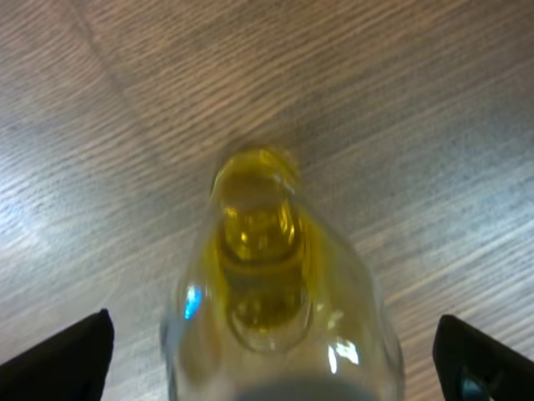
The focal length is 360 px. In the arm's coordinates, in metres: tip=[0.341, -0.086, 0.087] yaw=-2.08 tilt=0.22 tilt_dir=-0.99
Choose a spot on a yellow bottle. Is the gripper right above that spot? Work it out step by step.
Yellow bottle: at (278, 334)
Going straight down, the gripper lands at: (256, 232)
Gap right in the picture ≈ 0.010 m
Gap up in the picture ≈ -0.053 m
Picture right, in the arm's axes = (cos(yaw), sin(yaw)) = (cos(-2.08), sin(-2.08)) = (-0.487, -0.873)
Picture up, in the arm's axes = (-sin(yaw), cos(yaw)) = (0.873, -0.487)
Move = gap right × picture right + gap up × picture up = 0.010 × (-0.487, -0.873) + (-0.053) × (0.873, -0.487) = (-0.051, 0.017) m
Target = tip + move = (0.341, -0.086) + (-0.051, 0.017) = (0.290, -0.069) m
Distance to move = √((-0.051)² + 0.017²) = 0.054 m
Lined up (within 0.02 m)? 0.054 ≥ 0.02, so no
